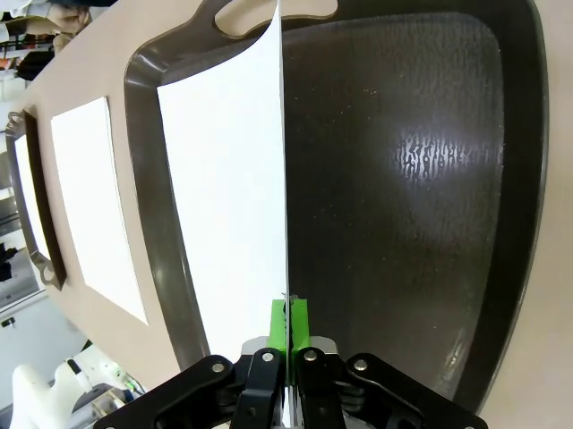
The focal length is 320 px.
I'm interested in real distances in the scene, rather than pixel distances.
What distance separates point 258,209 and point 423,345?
14.2cm

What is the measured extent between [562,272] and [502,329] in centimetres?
4.9

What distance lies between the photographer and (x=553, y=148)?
0.385 feet

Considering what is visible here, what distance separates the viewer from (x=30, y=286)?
320.8 cm

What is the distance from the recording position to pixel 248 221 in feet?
0.746

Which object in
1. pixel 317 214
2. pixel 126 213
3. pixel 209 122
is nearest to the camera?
pixel 317 214

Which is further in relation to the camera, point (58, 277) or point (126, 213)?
point (58, 277)

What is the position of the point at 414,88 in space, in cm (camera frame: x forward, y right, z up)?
(14.4, 6.4, 6.8)

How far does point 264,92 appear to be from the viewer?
18.8 cm

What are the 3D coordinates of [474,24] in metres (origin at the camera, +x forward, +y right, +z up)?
(0.114, 0.090, 0.095)

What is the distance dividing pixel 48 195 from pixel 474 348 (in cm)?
68.7

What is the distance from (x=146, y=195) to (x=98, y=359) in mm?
812

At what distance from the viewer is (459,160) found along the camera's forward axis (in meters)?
0.142

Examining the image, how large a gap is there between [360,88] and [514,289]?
138 mm

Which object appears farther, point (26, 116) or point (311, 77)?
point (26, 116)

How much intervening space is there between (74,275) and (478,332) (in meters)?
0.657

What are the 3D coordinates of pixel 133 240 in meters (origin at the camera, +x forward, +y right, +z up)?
(0.342, -0.177, -0.021)

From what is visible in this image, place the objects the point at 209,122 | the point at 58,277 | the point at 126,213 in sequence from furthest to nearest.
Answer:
the point at 58,277, the point at 126,213, the point at 209,122

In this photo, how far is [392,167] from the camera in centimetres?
16.3

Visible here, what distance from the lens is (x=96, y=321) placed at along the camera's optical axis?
1.791 feet

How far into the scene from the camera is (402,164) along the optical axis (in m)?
0.160

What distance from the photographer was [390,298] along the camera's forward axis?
186mm
